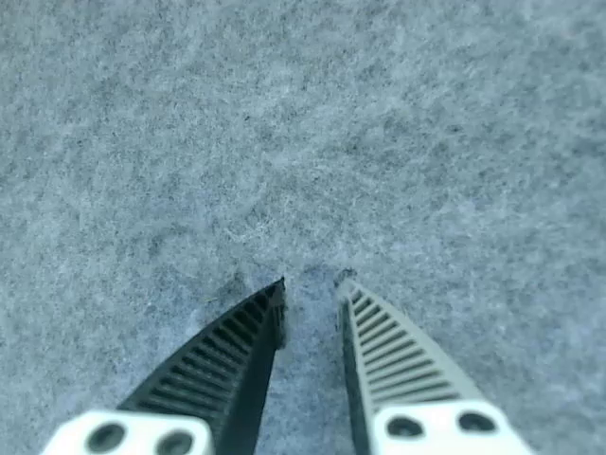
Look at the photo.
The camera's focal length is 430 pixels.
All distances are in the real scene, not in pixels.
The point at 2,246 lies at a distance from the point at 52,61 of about 8.4 cm.
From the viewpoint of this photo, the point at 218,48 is 14.5 cm away.
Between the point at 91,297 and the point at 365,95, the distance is 12.9 cm.
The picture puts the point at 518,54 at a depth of 10.9 cm.
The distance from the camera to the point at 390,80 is 12.2 cm.
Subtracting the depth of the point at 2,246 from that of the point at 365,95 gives -6.6 cm.
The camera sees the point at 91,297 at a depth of 16.9 cm.
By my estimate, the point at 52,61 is 17.8 cm from the camera.
